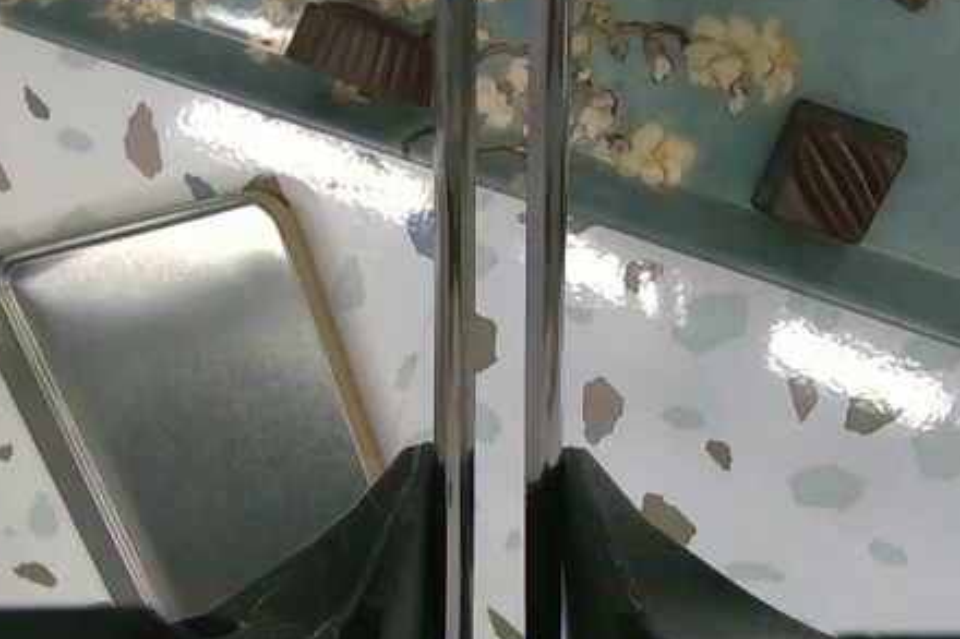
> Would pulling the tray at <166, 352> to the left bring it closer to the centre of the photo?
No
> Compared with the left side of the image, does the right side show less or more of the tray at <166, 352>?
Less
> For the slowest grab of the chocolate at <834, 164>, should the gripper parked at the left or right edge of the picture be used?
Left
> From which side should air be blown at the chocolate at <834, 164> to move it away from the photo's middle, left or right?
Left
